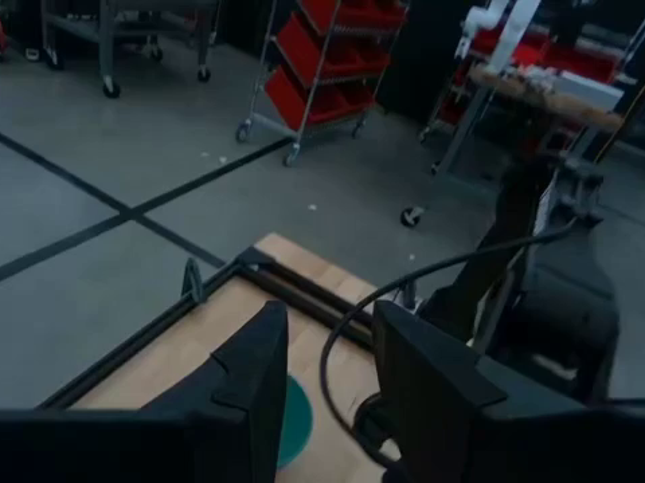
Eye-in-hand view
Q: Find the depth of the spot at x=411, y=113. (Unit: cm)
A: The depth is 466 cm.
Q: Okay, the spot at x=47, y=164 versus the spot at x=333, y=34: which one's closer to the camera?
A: I'd say the spot at x=47, y=164.
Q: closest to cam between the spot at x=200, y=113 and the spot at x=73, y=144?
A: It's the spot at x=73, y=144.
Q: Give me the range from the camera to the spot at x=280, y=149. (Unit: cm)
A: It's 335 cm away.
